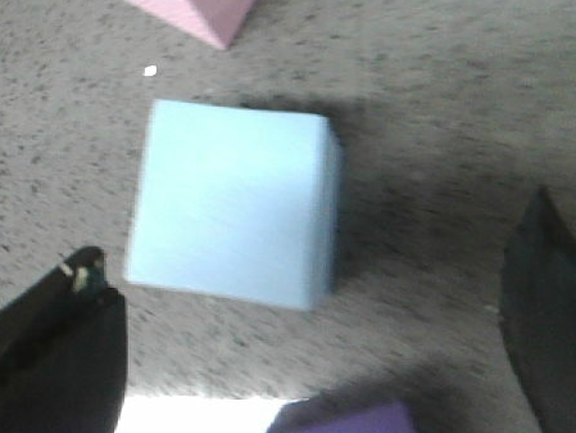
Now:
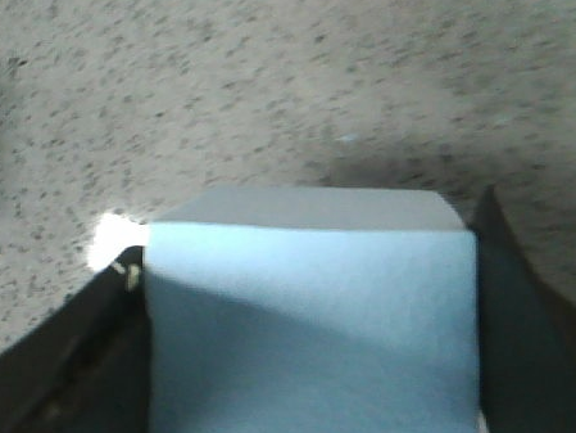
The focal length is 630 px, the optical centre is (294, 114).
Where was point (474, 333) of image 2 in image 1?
on the gripper
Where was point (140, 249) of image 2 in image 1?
on the gripper
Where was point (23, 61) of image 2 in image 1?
out of view
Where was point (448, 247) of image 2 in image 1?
moved
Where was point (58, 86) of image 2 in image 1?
out of view
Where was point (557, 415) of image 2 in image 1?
on the gripper
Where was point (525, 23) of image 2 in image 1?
out of view
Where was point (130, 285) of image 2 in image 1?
on the gripper
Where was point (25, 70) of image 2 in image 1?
out of view
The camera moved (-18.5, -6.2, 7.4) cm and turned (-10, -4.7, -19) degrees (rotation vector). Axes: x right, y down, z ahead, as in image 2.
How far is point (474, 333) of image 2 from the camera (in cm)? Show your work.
Same point in image 1: it moves with the camera, so can't triangulate
Depth by eye ≈ 10.4 cm
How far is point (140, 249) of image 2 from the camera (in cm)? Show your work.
Same point in image 1: it moves with the camera, so can't triangulate
Depth by eye ≈ 11.1 cm
